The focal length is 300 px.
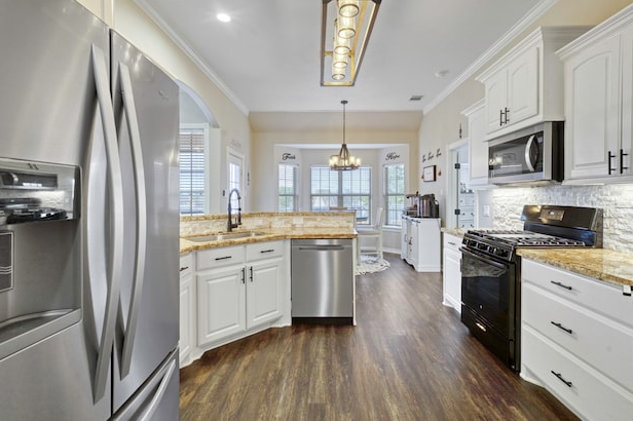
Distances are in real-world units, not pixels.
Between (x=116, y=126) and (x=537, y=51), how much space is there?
110 inches

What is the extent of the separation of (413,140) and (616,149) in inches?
192

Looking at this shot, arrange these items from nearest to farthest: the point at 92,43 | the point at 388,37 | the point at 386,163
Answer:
the point at 92,43 < the point at 388,37 < the point at 386,163

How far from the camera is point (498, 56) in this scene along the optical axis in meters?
3.45

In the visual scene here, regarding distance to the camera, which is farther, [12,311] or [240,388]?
[240,388]

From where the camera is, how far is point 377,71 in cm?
411

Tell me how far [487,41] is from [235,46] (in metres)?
2.80

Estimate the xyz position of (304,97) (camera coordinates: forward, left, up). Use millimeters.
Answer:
(5224, 205, 1955)

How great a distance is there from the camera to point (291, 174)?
748 centimetres

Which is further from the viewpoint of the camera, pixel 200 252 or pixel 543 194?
pixel 543 194

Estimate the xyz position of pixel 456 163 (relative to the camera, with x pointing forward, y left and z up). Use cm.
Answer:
(485, -224, 75)

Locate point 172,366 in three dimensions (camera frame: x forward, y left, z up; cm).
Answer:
(120, 57, -61)

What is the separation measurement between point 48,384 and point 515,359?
257 cm

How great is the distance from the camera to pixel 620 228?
2022 mm

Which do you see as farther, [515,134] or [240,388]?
[515,134]

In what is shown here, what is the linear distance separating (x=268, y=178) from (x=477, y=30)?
4.64m

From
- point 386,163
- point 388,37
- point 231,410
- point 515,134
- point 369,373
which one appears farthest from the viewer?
point 386,163

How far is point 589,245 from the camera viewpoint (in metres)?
2.14

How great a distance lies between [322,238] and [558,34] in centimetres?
241

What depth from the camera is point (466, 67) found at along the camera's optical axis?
157 inches

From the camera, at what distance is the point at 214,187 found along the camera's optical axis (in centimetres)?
456

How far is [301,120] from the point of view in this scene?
629 centimetres

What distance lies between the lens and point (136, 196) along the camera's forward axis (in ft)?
2.88
